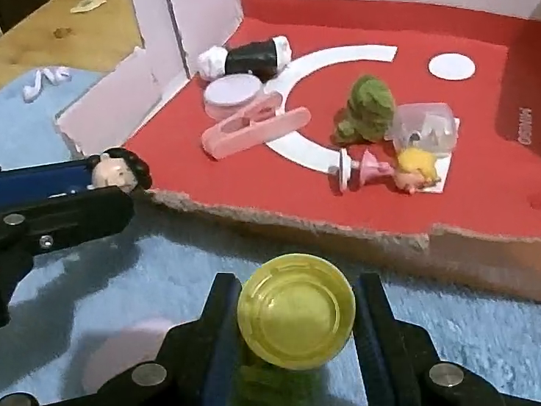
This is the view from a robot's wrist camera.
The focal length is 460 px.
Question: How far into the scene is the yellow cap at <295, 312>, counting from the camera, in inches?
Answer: 4.5 inches

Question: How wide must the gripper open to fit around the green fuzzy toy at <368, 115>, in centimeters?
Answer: 2.6 centimeters

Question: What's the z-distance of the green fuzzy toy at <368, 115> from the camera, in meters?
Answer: 0.237 meters

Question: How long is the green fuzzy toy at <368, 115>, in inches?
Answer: 1.5 inches

